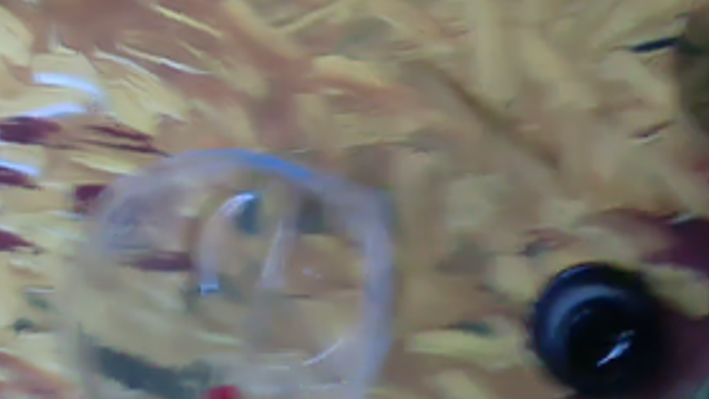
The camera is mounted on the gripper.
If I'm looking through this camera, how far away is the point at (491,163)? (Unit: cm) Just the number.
38.9
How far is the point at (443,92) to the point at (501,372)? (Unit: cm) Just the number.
9.7
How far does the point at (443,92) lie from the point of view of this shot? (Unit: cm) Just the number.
39.0
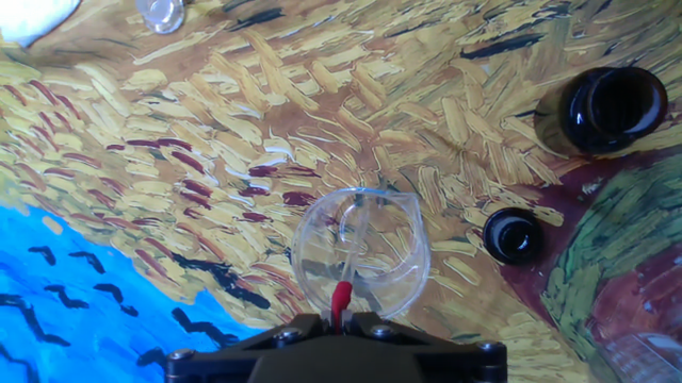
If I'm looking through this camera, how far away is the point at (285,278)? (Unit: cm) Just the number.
41.5
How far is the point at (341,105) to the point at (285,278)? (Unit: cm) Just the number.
15.5
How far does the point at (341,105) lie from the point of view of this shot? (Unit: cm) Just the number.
40.0
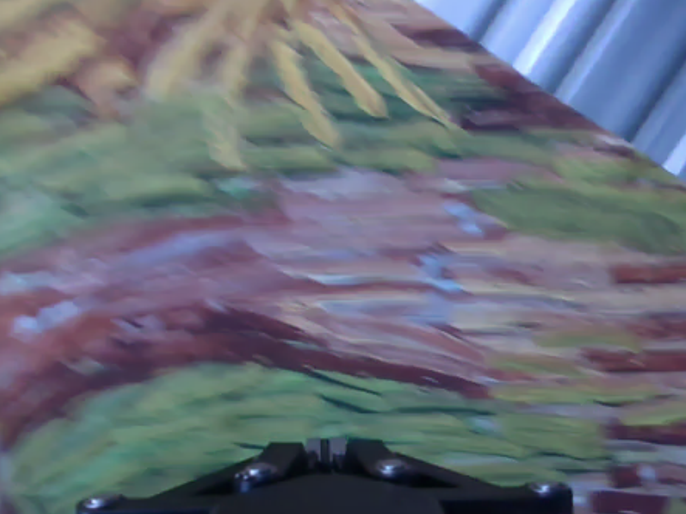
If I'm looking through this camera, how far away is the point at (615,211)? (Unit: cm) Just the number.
31.4
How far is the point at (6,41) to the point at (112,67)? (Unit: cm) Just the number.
5.1
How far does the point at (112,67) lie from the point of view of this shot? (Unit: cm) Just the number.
32.2
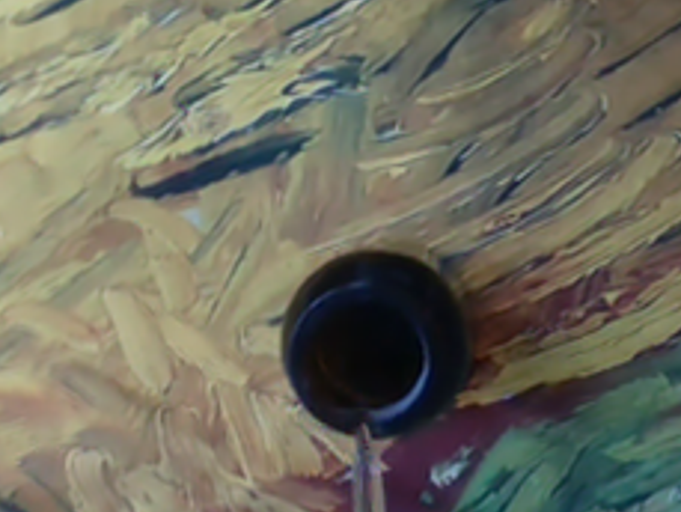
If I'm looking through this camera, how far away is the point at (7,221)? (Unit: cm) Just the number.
46.4
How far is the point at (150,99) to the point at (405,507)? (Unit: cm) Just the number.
16.3
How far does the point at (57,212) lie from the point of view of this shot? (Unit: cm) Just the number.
46.2
